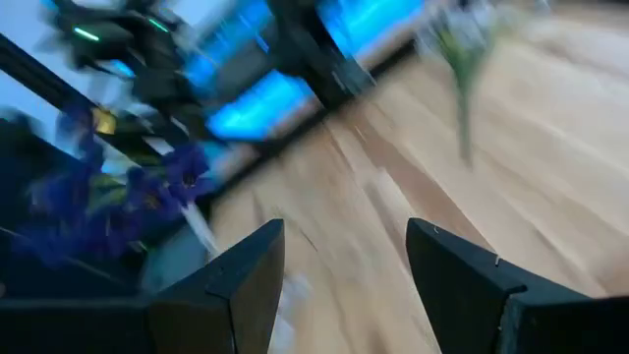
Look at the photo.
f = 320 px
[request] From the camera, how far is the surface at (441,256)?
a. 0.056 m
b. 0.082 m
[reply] b.
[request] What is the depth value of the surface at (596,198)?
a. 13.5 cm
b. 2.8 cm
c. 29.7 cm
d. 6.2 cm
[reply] c.
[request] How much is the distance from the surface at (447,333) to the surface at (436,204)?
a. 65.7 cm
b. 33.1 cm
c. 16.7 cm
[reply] b.
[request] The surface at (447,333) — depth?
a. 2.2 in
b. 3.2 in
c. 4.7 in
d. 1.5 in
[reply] b.
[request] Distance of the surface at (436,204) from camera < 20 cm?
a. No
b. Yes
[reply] a.
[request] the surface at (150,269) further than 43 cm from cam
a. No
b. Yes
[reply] b.
